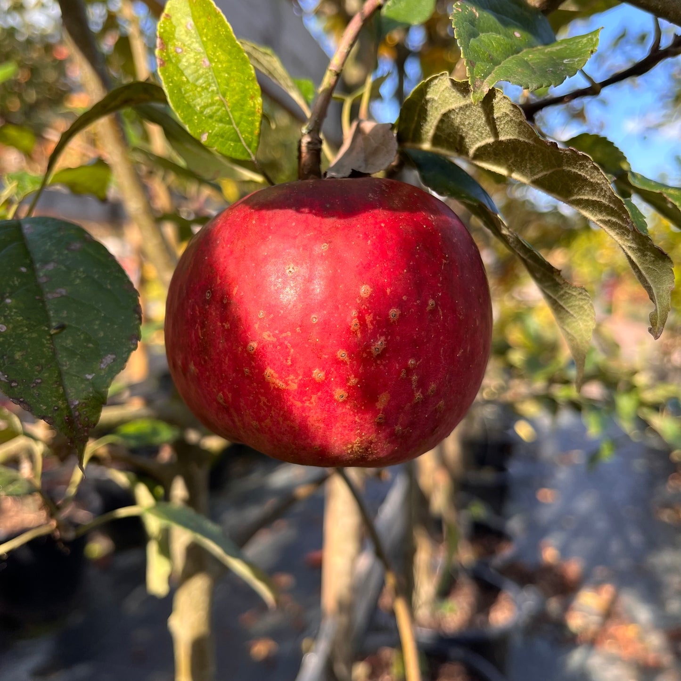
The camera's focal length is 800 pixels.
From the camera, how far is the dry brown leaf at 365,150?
approximately 0.199m
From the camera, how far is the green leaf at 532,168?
approximately 0.181m
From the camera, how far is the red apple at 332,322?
approximately 0.174m
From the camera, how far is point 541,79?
approximately 0.159m
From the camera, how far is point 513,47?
approximately 0.172m
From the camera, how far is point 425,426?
approximately 0.186m
